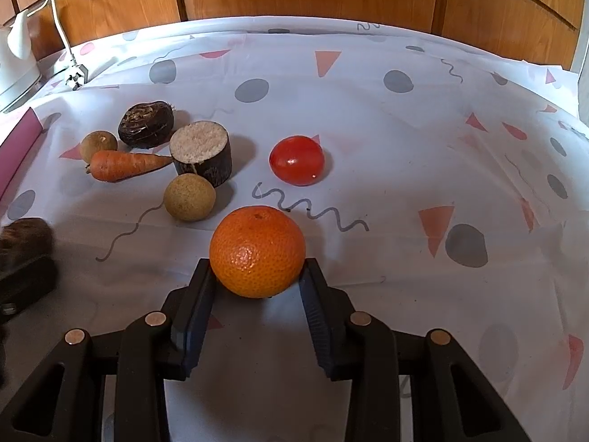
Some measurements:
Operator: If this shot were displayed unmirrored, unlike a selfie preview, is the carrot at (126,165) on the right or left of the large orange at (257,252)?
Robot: left
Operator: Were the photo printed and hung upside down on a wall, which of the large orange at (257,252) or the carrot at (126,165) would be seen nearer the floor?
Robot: the carrot
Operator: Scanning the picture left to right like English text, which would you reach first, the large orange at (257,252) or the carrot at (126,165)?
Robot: the carrot
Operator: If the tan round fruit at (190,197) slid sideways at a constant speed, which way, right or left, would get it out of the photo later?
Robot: right
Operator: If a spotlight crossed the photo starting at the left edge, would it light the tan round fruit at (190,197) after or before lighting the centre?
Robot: before
